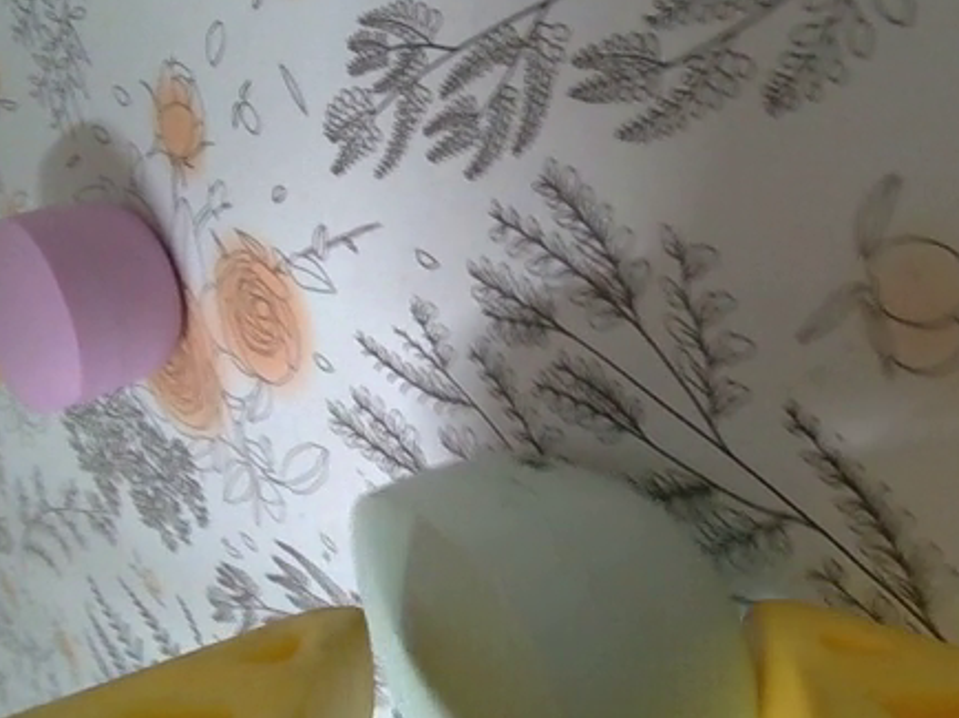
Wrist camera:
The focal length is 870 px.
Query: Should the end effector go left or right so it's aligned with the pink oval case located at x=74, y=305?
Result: left
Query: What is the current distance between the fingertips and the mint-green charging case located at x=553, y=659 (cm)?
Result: 1.6
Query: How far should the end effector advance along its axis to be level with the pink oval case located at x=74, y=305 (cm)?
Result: 7.5
